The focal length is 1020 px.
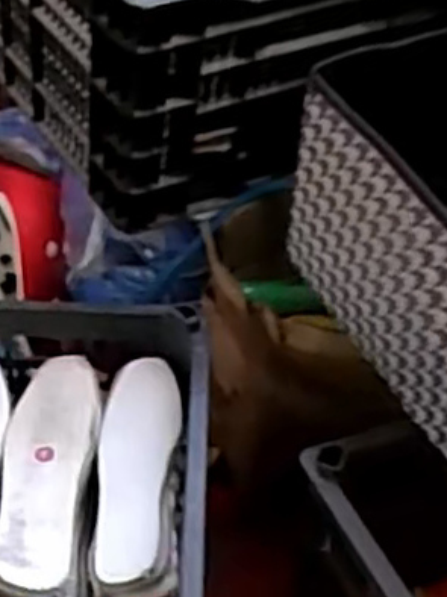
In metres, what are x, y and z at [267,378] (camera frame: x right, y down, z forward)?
(0.039, 0.071, 0.913)

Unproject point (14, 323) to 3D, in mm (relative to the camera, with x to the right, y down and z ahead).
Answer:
(-180, 22, 876)

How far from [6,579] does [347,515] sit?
24.5 cm

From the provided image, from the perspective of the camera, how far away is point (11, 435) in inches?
32.74

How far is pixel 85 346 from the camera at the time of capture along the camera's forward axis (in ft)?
2.911

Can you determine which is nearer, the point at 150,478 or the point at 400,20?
the point at 150,478

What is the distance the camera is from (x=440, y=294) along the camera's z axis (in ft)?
2.192

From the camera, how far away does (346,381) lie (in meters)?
0.869

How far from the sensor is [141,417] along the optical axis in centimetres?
84.5

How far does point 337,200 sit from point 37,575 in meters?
0.351

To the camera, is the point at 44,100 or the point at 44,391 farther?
the point at 44,100

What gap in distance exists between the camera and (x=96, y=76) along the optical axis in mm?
881

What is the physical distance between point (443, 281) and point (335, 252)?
0.142 meters

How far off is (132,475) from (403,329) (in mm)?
257

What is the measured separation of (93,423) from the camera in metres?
0.829

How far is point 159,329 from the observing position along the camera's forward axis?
0.859 metres

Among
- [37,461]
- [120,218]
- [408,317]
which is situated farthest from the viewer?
[120,218]

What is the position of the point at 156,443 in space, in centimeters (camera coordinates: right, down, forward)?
(-5.5, 11.8, 83.0)

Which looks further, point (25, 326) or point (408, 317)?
point (25, 326)

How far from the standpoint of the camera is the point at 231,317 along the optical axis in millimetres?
899

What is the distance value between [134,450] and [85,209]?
0.971 feet

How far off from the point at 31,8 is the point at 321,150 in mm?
383

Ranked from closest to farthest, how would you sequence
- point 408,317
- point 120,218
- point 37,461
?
point 408,317 < point 37,461 < point 120,218
